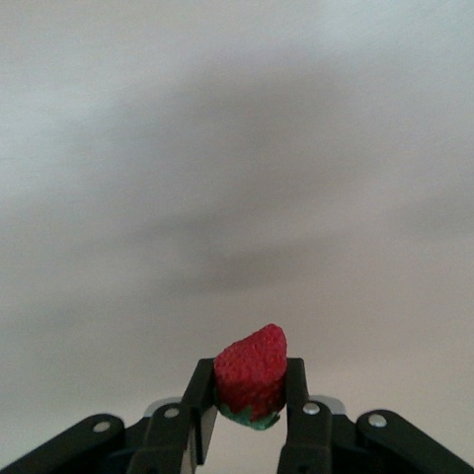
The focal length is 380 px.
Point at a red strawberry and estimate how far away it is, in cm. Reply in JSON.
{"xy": [250, 369], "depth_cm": 14.0}
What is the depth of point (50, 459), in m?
0.09
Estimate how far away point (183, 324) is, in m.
0.33
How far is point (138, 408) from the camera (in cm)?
39.0
